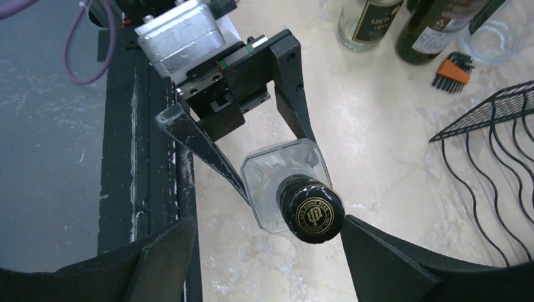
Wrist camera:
Counting only the direction the gripper points, the bottle at (368, 15) is ahead of the jaw tips by 338 mm.
The sideways correction needed to align the end effector with the white label at (432, 41) is 246 mm to the right.
From the fingertips, the distance to the gold-and-dark label at (314, 211) comes to 29 mm.
Relative to my fingers, the bottle at (368, 15) is on my right.
Along the gripper's pointing direction, the white label at (432, 41) lies ahead of the fingertips by 324 mm.
